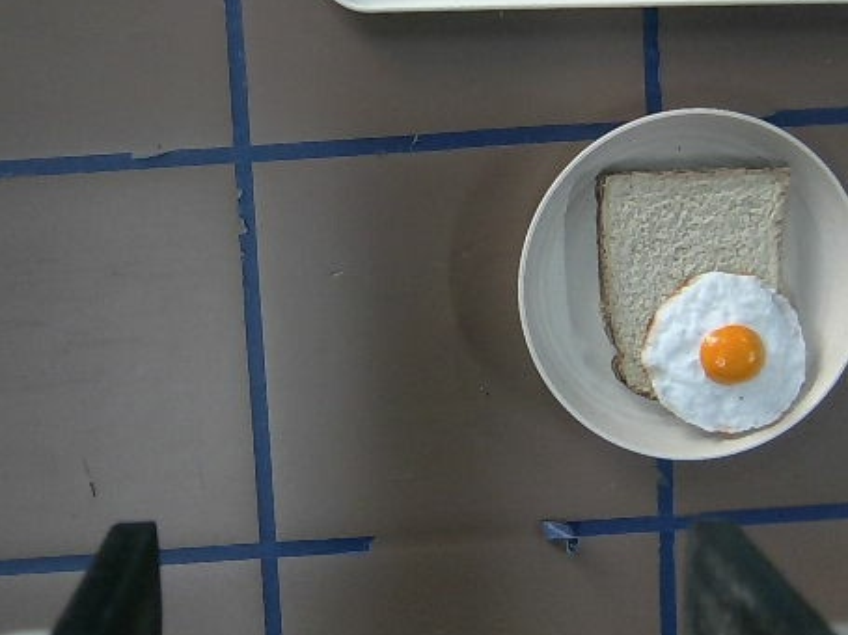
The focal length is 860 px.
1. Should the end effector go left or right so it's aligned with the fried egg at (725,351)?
right
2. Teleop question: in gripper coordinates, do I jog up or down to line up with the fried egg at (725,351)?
down
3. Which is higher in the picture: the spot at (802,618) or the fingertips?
the fingertips
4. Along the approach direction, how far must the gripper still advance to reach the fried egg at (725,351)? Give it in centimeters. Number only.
32.0
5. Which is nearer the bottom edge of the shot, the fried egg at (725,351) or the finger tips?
the finger tips
